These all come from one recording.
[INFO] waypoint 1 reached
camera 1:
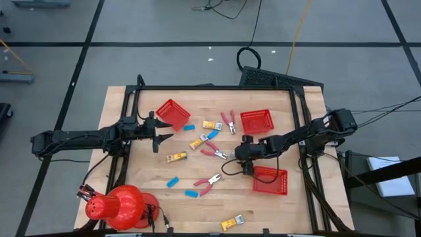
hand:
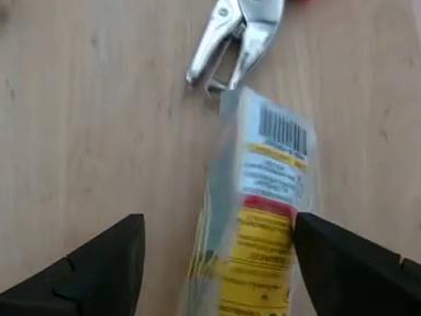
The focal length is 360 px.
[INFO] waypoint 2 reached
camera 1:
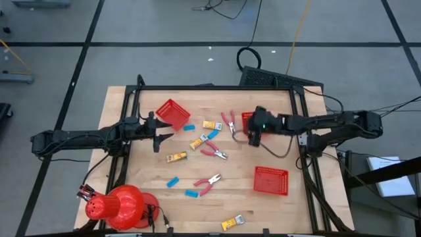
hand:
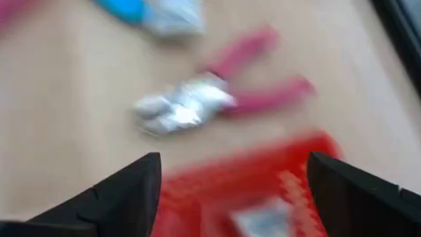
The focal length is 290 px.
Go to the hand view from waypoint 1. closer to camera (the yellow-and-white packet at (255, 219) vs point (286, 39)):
the yellow-and-white packet at (255, 219)
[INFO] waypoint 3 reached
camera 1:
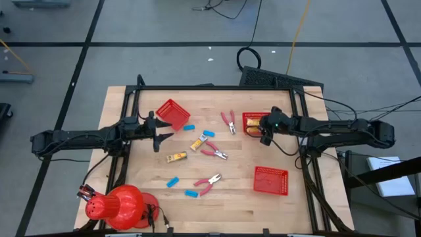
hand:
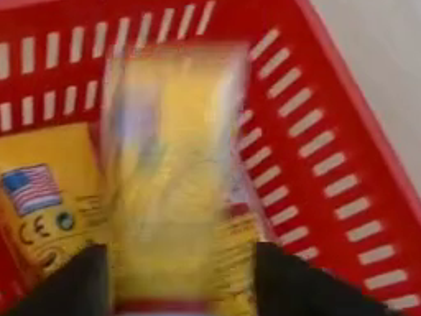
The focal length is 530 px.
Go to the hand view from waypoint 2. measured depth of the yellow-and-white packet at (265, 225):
0.177 m
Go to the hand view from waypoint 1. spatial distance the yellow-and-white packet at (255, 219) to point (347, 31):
0.091 m
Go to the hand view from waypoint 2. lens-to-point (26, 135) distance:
0.176 m
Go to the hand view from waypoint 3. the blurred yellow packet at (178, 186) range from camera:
0.119 m
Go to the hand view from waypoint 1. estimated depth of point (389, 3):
0.151 m
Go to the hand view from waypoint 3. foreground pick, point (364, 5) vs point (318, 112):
point (318, 112)
